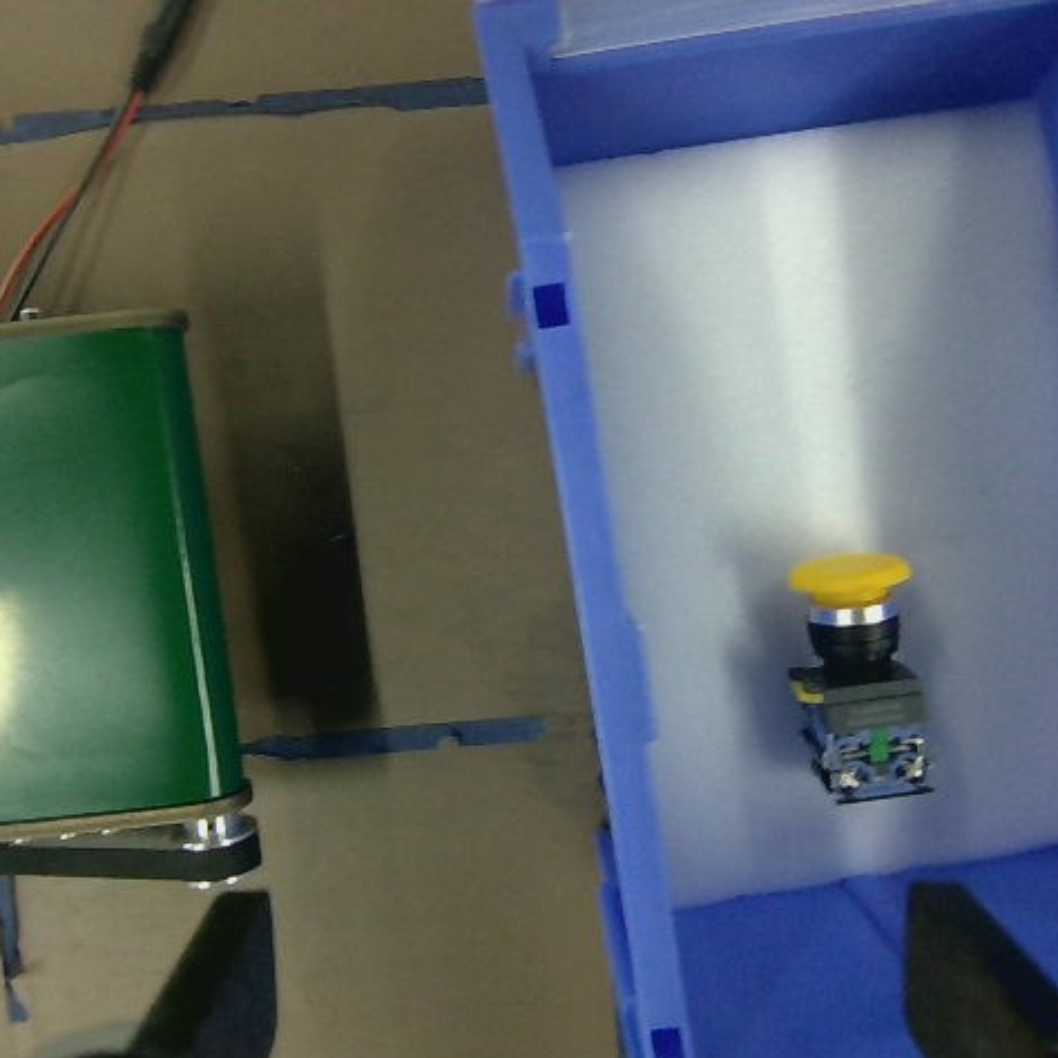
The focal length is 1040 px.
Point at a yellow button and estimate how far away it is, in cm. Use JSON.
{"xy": [842, 581], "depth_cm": 34.5}
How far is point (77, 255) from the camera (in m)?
0.38
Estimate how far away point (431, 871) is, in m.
0.40
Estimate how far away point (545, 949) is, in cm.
40.6
